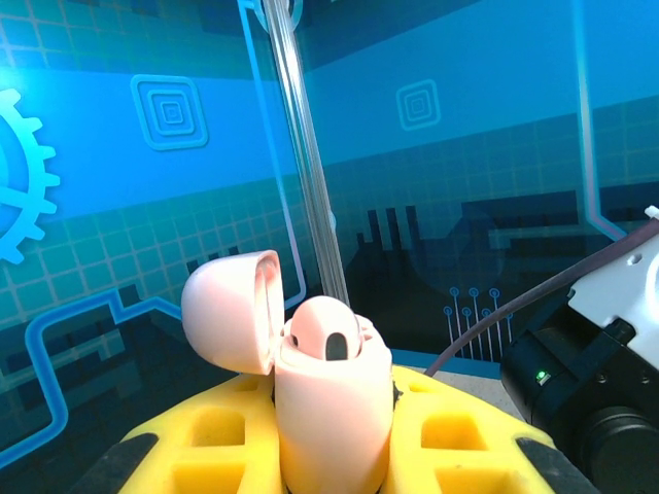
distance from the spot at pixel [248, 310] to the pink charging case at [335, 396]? It's about 19 mm.
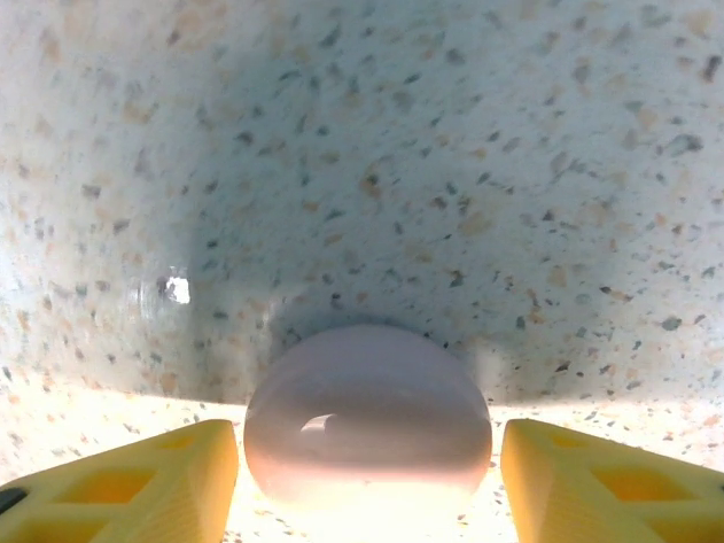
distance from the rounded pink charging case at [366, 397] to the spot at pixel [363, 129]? It's about 46 mm.
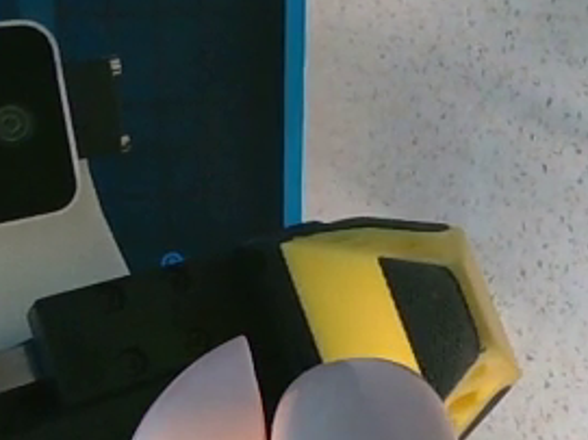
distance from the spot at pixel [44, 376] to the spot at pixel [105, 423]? It's about 16 mm.
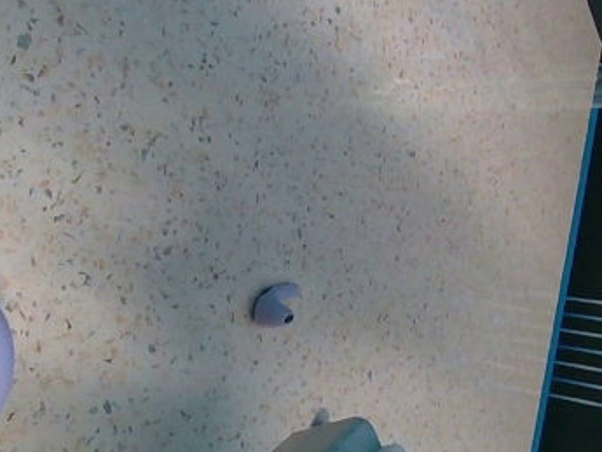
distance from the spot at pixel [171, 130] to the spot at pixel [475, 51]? It's about 293 mm.
